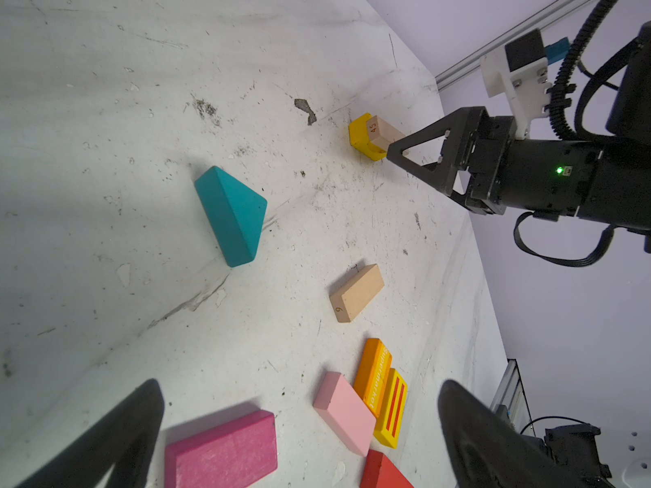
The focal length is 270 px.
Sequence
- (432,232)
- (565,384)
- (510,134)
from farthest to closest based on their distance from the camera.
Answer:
(565,384) > (432,232) > (510,134)

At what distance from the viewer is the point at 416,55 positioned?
27.16 inches

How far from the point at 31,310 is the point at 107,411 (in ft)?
0.178

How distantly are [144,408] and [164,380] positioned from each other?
7.1 centimetres

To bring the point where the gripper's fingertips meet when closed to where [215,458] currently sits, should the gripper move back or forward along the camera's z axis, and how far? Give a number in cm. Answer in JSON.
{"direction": "forward", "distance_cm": 4.5}

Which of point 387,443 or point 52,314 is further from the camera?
point 387,443

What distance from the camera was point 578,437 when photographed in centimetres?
42.4

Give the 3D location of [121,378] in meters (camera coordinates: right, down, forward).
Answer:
(-0.100, 0.061, 0.127)

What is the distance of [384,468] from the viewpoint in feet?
0.790

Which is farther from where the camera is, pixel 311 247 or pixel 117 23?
pixel 311 247

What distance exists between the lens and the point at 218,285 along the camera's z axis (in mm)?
175

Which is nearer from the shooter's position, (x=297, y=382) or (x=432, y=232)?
(x=297, y=382)

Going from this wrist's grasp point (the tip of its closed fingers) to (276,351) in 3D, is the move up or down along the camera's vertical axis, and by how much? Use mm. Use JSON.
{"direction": "down", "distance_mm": 23}

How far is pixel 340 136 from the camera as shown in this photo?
33.0 cm

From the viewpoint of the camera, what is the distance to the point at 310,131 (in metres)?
0.286

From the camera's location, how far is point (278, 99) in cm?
25.8

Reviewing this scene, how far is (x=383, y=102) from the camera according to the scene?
45.5 centimetres

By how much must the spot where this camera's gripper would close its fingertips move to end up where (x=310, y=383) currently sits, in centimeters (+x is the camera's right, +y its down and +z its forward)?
(-0.4, 5.2, 12.2)

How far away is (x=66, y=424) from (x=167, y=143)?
0.145m

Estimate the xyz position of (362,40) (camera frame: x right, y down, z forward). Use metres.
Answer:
(0.057, -0.305, 0.443)

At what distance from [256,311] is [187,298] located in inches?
1.94

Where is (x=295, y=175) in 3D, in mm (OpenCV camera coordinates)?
(-29, -60, 253)

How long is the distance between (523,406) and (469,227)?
42.2 centimetres

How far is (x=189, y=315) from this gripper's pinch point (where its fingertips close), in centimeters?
9.6

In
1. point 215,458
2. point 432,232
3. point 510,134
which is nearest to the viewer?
point 215,458

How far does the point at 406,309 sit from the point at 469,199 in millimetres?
149

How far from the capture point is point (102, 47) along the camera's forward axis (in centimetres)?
14.9
